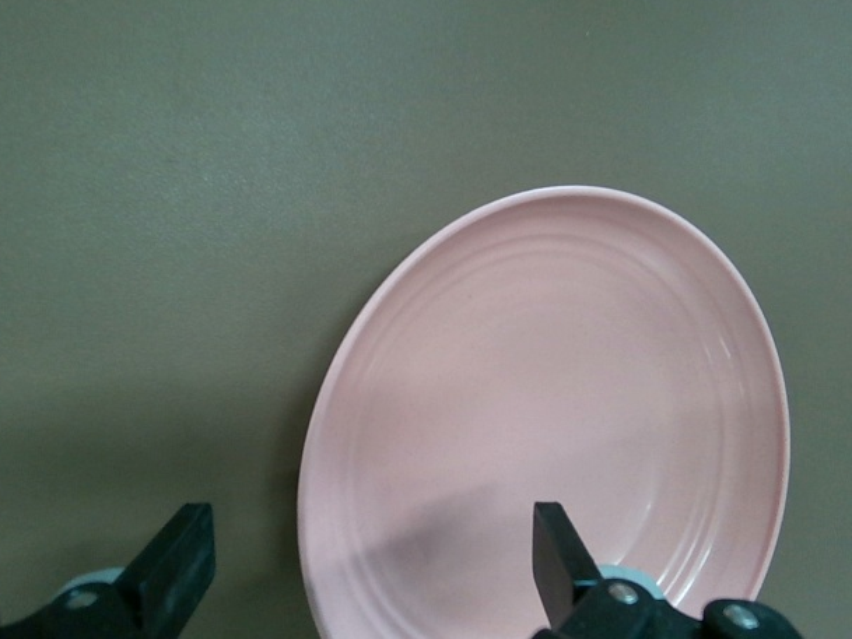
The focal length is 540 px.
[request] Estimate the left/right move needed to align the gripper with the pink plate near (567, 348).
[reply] 7.2 cm to the right
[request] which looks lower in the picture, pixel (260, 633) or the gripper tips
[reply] pixel (260, 633)
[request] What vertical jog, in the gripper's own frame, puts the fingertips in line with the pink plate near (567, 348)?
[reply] 4.3 cm up
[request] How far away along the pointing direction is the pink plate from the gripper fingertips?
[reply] 5.0 cm
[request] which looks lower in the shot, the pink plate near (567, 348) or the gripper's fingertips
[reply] the gripper's fingertips
